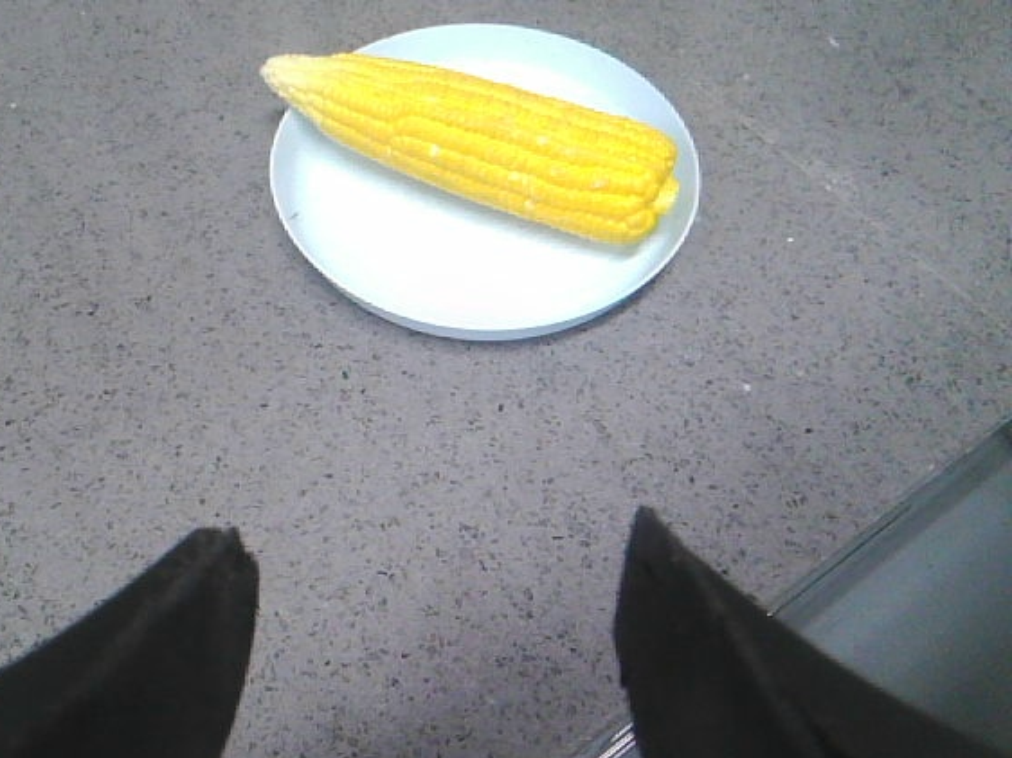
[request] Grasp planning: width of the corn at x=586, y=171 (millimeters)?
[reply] Approximately 46 mm.
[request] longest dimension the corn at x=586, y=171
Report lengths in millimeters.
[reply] Approximately 180 mm.
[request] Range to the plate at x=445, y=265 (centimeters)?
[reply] Approximately 36.8 cm.
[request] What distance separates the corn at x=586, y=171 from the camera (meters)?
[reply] Approximately 0.345 m.
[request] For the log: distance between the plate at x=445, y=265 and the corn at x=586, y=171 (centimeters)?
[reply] Approximately 6.8 cm.
